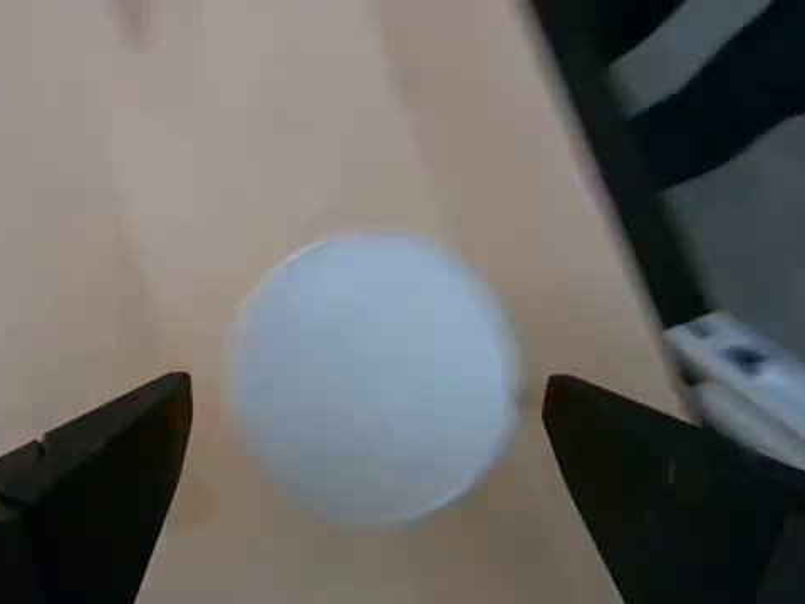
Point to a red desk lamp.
This photo doesn't show any red desk lamp.
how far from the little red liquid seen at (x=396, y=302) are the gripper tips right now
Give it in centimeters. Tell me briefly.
I can't find the little red liquid in this picture.
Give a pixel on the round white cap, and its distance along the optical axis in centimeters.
(x=374, y=378), 8.7 centimeters
